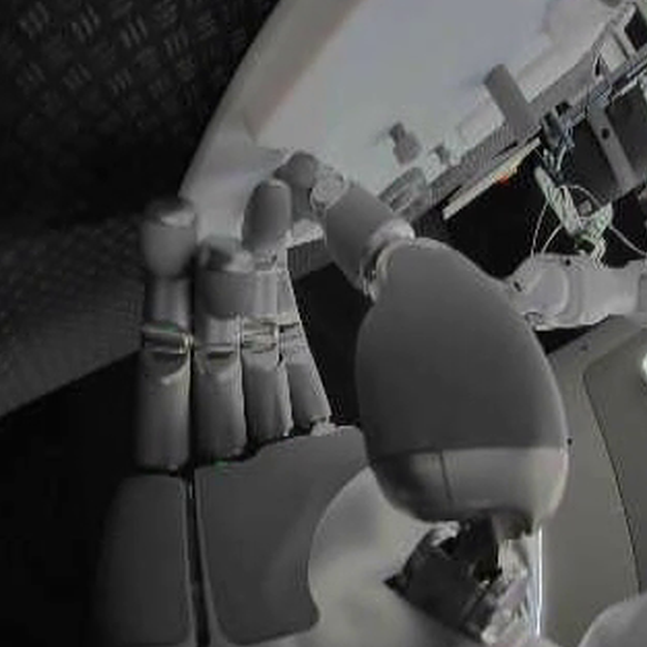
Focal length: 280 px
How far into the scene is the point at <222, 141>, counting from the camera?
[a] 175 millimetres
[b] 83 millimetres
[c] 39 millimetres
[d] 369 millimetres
b
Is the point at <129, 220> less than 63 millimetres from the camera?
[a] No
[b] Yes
a
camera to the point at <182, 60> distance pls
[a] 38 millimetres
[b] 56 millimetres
b
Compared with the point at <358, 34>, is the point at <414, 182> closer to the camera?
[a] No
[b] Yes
a
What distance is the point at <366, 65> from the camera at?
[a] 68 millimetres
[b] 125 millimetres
a
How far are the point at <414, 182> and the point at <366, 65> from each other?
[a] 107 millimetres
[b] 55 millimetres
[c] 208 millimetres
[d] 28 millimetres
c
